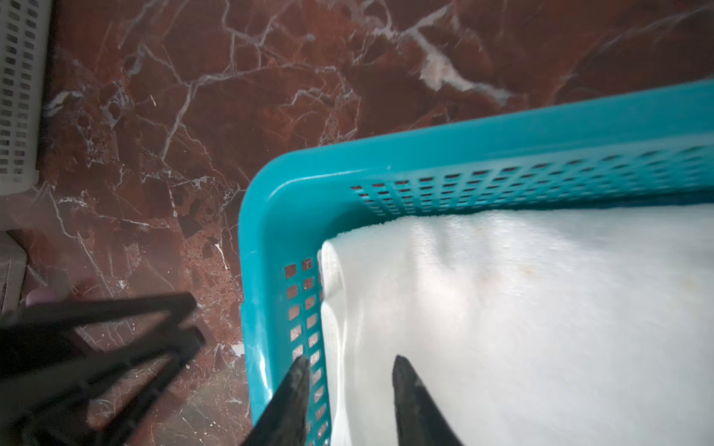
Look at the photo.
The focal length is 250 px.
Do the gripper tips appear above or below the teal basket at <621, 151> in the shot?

below

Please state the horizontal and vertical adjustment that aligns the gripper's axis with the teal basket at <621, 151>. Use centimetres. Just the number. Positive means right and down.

[8.9, -7.1]

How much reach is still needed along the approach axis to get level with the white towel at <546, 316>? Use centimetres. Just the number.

4.0

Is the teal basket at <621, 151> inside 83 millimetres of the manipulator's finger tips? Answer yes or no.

no

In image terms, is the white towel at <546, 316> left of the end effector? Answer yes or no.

no

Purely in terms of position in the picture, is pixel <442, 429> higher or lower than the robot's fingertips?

lower

